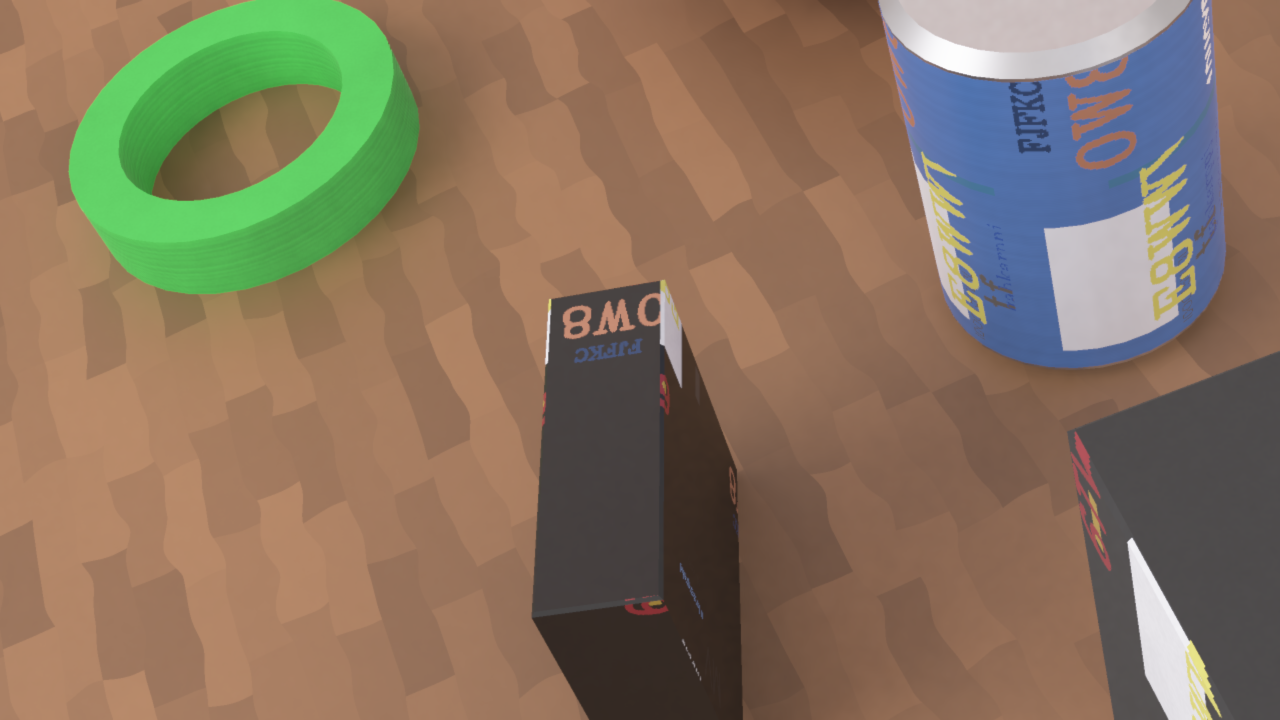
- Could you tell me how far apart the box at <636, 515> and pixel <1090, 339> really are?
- The distance separating the box at <636, 515> and pixel <1090, 339> is roughly 142 mm.
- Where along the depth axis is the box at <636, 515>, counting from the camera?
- From where the picture was taken, the box at <636, 515> is about 418 mm away.
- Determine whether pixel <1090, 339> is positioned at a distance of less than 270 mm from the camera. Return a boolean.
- false
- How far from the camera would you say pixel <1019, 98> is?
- Pixel <1019, 98> has a depth from the camera of 434 mm.
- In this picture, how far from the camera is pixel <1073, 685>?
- From where the picture was taken, pixel <1073, 685> is about 453 mm away.
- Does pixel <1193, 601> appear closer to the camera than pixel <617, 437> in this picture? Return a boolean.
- true
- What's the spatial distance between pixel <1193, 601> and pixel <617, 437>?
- The direct distance between pixel <1193, 601> and pixel <617, 437> works out to 216 mm.
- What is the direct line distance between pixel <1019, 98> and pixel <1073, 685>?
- The Euclidean distance from pixel <1019, 98> to pixel <1073, 685> measures 134 mm.
